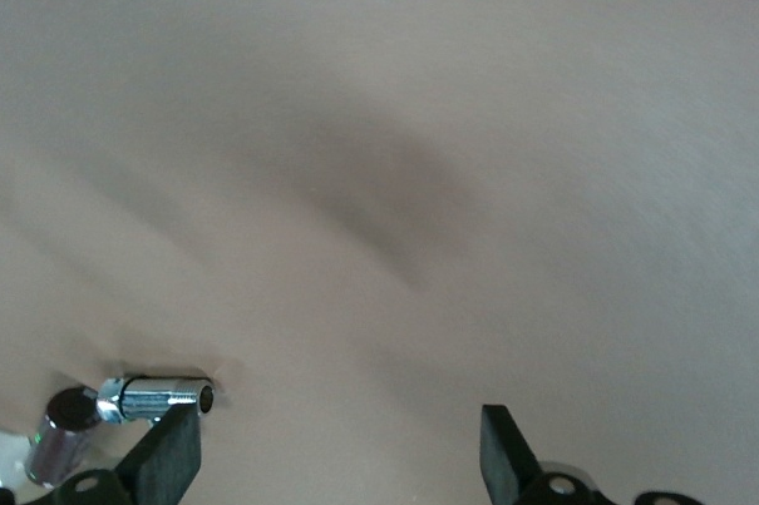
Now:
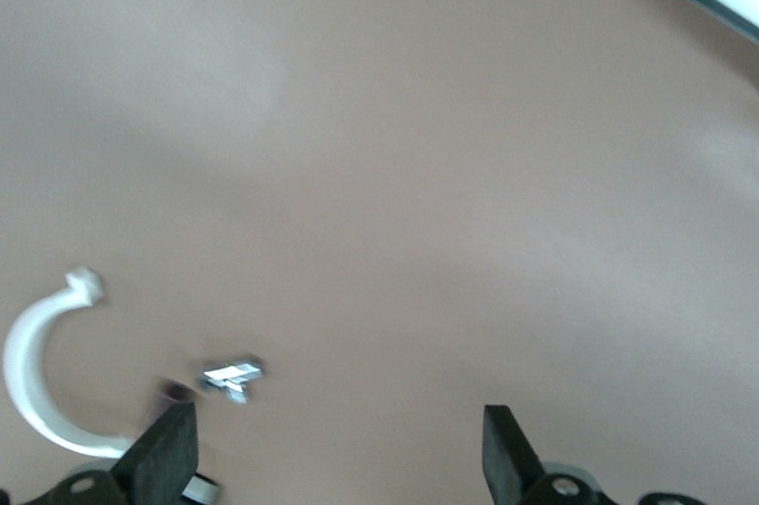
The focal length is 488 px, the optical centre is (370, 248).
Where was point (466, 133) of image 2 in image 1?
out of view
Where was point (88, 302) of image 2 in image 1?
out of view
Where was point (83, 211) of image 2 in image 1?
out of view
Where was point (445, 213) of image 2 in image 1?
[654, 176]
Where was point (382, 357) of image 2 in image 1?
[432, 425]
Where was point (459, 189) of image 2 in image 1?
[715, 119]
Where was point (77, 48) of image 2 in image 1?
out of view
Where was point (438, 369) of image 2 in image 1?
hidden
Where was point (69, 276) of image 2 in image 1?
out of view
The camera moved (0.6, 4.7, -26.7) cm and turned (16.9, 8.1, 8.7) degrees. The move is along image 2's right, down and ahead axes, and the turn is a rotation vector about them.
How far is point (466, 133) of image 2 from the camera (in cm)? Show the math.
Same point in image 1: out of view, so can't triangulate
Depth by eye ≈ 44.7 cm
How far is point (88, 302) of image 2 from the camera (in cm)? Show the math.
Same point in image 1: out of view, so can't triangulate
Depth by eye ≈ 45.4 cm
